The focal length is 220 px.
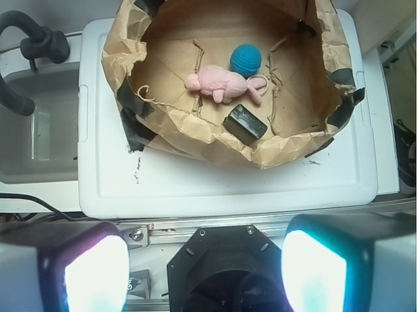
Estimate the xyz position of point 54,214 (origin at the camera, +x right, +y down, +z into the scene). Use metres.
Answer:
(-0.233, 0.091, 0.336)

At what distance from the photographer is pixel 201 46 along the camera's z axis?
1.004ft

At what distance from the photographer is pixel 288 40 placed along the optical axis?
294mm

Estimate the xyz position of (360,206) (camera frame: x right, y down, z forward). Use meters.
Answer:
(0.244, 0.072, 0.307)

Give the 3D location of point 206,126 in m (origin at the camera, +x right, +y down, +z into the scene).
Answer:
(0.007, -0.029, 0.192)

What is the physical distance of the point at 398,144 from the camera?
1.030ft

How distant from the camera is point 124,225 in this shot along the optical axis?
31.7 centimetres

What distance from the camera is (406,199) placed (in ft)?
1.009

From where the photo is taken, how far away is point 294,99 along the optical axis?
0.952 ft

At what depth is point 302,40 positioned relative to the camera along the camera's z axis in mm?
282

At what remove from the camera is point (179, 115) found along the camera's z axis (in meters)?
0.192

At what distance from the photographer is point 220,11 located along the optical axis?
29.2 cm
